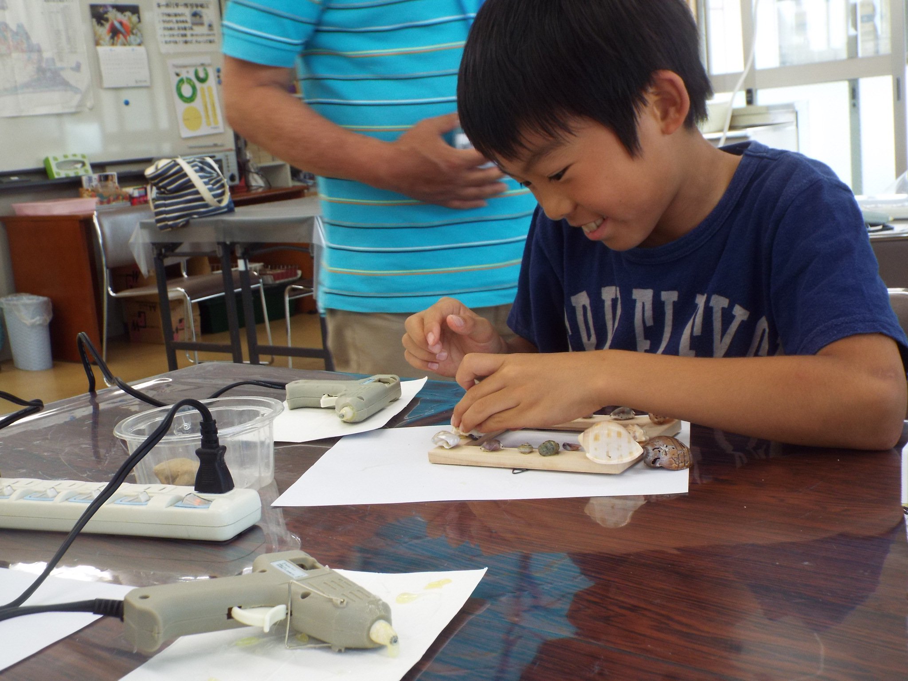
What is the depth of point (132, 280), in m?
4.523
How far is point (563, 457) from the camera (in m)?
0.722
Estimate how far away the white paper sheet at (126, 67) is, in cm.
478.5
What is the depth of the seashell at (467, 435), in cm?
77.6
